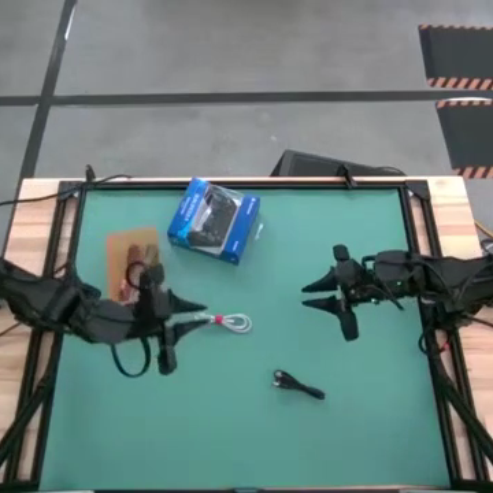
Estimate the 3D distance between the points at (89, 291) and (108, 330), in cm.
9.6
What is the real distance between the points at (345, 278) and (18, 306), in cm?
64.2
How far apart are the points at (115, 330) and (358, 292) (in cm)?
41.0
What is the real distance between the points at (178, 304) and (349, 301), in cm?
32.2
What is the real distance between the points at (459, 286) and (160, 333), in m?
0.52
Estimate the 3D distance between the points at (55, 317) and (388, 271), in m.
0.54
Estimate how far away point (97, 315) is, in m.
0.61
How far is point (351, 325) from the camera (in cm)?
77.3
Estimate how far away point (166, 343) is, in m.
0.72
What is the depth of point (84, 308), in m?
0.61
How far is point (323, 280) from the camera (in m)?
0.85
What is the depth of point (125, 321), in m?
0.62
